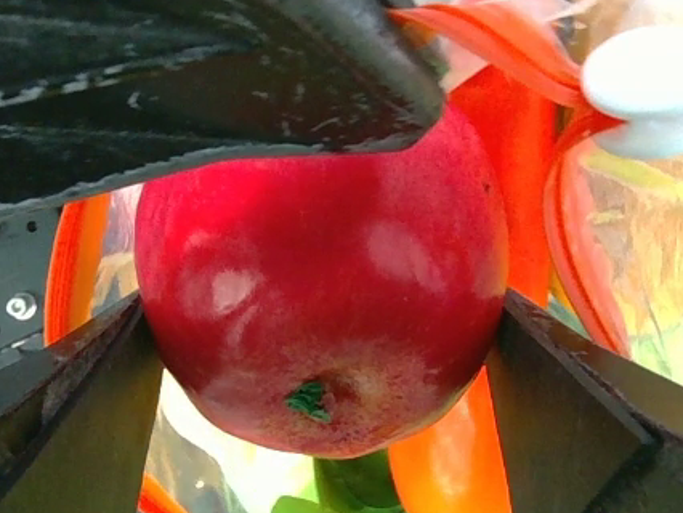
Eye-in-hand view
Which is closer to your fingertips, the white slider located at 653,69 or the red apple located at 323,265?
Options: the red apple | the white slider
the red apple
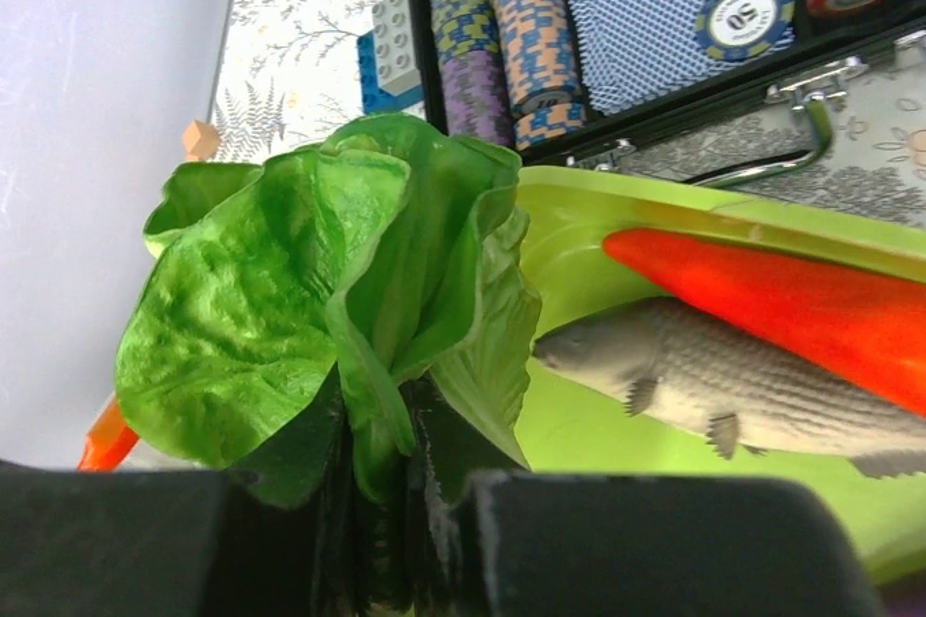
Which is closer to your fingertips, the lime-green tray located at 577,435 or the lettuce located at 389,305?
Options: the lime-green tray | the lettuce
the lettuce
